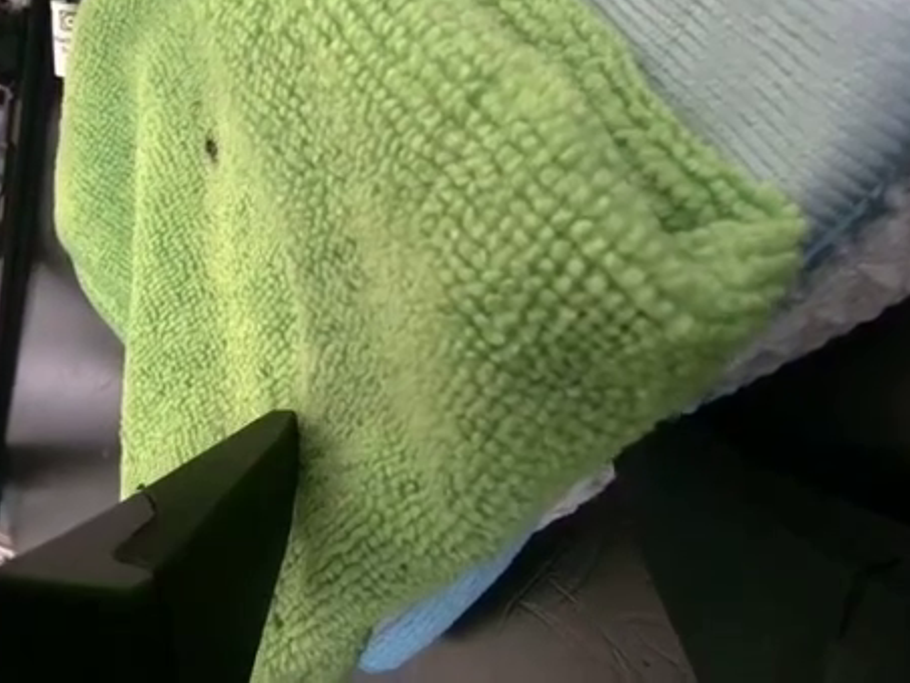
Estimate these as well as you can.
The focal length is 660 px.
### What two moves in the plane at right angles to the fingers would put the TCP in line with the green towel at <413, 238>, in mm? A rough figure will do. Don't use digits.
left eight millimetres; up thirty-six millimetres

